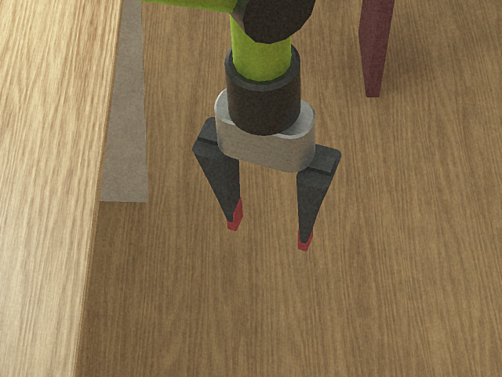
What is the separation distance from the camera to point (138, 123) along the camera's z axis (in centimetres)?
214.1

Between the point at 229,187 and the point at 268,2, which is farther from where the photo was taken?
the point at 229,187

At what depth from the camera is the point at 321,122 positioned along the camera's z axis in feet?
8.15

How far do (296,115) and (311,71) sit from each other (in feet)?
5.96

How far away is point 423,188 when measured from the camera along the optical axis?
2352mm

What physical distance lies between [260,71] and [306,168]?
116 mm

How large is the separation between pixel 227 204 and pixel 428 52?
183.9 centimetres

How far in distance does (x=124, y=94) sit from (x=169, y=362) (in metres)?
0.49

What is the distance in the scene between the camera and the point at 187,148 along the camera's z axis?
2.41m

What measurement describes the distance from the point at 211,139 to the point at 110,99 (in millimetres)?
687

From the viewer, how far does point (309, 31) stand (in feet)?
8.90

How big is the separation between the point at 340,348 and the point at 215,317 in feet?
0.77

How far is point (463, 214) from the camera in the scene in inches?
90.76

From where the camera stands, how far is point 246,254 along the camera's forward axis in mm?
2204

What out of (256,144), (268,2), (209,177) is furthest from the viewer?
(209,177)

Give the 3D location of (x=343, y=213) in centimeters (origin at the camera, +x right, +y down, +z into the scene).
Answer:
(18.8, 5.0, 229.3)

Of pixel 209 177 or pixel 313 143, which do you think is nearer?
pixel 313 143

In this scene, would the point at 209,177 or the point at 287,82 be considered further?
the point at 209,177

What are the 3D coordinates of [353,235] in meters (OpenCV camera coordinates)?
(0.203, 0.093, 2.251)

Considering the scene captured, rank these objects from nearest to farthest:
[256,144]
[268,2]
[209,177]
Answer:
1. [268,2]
2. [256,144]
3. [209,177]

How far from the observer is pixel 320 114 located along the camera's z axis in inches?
98.55

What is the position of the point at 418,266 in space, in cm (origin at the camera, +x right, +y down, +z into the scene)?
(32.5, 15.1, 220.0)

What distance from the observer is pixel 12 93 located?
1515 mm
